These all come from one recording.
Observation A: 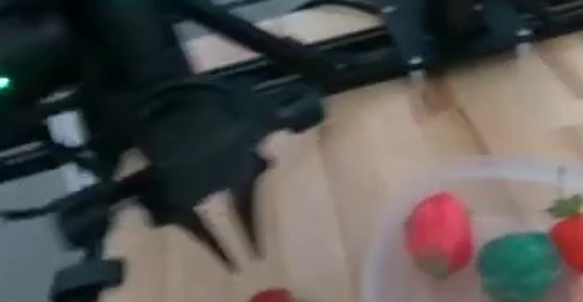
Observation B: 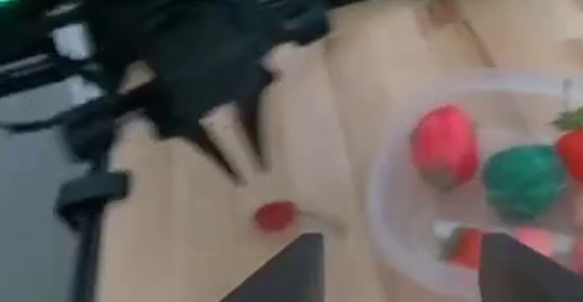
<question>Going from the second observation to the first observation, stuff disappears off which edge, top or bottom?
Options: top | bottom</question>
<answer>bottom</answer>
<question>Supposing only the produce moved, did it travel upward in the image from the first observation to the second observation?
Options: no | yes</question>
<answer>yes</answer>
